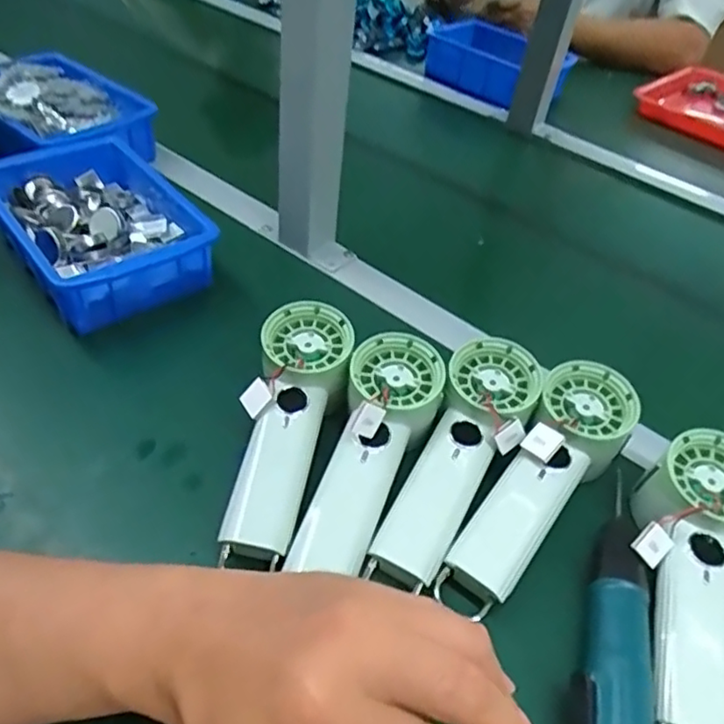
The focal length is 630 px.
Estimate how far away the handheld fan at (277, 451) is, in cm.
40.5
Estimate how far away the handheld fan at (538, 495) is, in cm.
40.5
